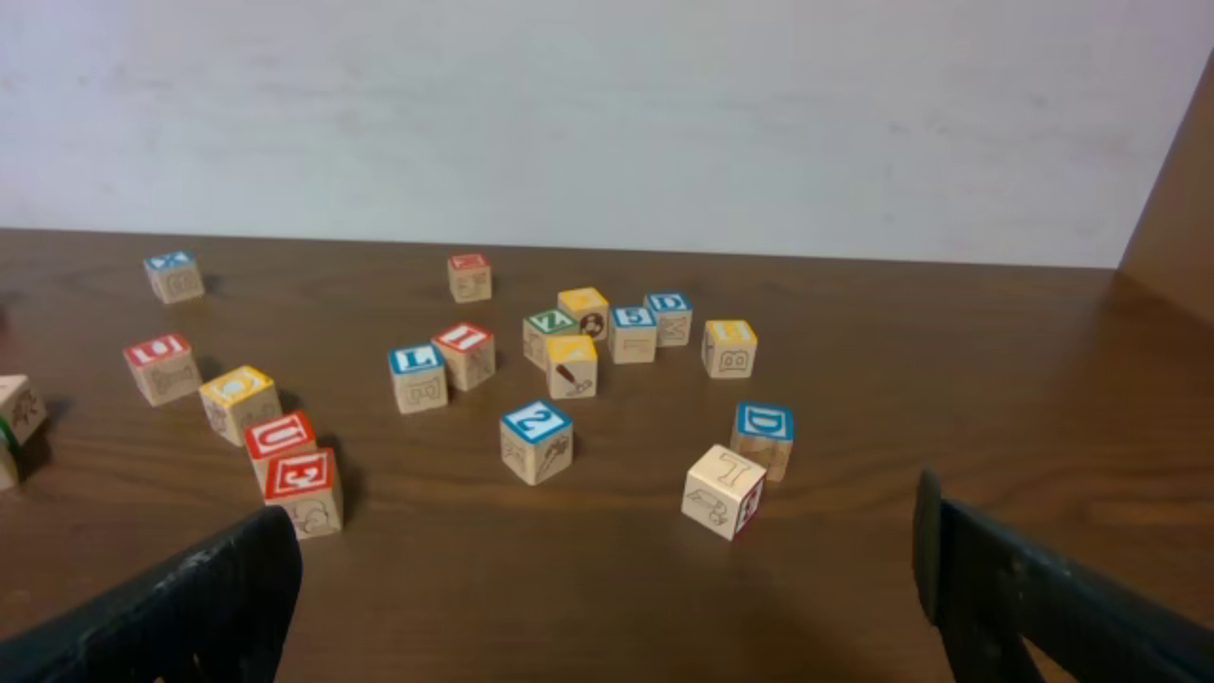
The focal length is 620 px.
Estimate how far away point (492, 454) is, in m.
0.359
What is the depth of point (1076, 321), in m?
0.538
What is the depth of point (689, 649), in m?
0.262
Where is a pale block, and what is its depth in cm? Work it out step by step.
Position in the image: (723, 492)
Opposite edges: (704, 524), (741, 456)
Size in the image = sqrt((741 - 704)^2 + (524 - 456)^2) = 77 px
Physical size: about 4.0 cm
Depth = focal length * physical size / size in the image = 620 * 4.0 / 77 = 32.2 cm
